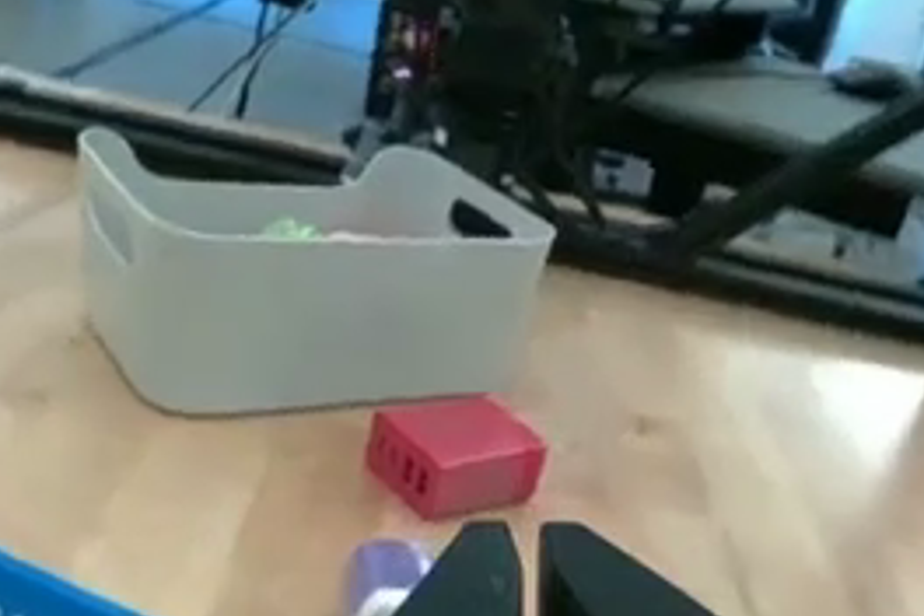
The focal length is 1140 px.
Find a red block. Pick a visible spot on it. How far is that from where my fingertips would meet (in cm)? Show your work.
Where the fingertips would meet: at (520, 562), depth ≈ 11.0 cm
Red block: at (460, 453), depth ≈ 47.1 cm
Ahead = object depth − fingertip depth = 47.1 − 11.0 = 36.1 cm
Right of the fingertips ≈ 0.8 cm
Down from the fingertips ≈ 1.8 cm
Distance = √(ahead² + right² + down²) = √(36.1² + 0.8² + 1.8²) = 36.2 cm
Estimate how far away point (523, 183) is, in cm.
75.6
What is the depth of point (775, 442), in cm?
61.8
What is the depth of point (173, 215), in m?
0.60
